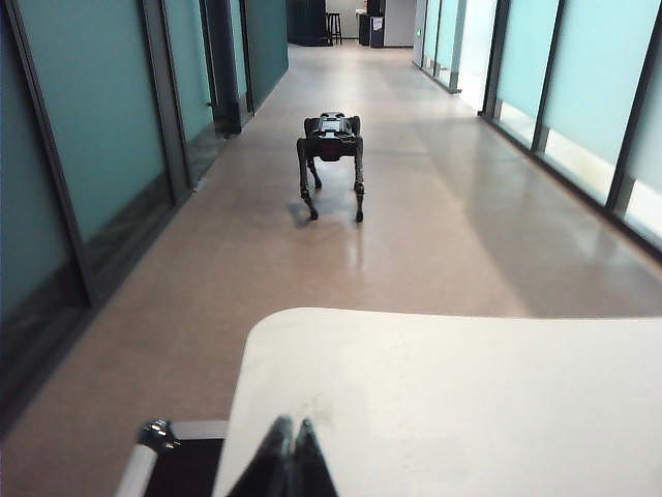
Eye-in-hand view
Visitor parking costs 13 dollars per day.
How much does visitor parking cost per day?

13 dollars

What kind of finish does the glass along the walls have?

Mostly frosted

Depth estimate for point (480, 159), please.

2.94 m

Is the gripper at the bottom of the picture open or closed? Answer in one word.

Closed

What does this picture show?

A dark four-legged robot stands in a corridor lined with frosted glass panels, seen from above the edge of a white surface.

